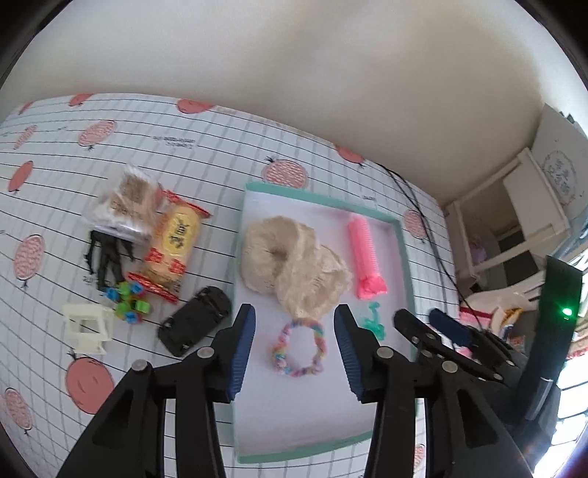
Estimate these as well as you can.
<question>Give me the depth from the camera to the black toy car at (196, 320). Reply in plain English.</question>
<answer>The depth at the black toy car at (196, 320) is 17.6 centimeters.</answer>
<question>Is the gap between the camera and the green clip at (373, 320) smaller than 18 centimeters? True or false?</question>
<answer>False.</answer>
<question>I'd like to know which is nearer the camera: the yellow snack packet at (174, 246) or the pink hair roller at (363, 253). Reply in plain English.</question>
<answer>Between the yellow snack packet at (174, 246) and the pink hair roller at (363, 253), the one that comes first in depth is the yellow snack packet.</answer>
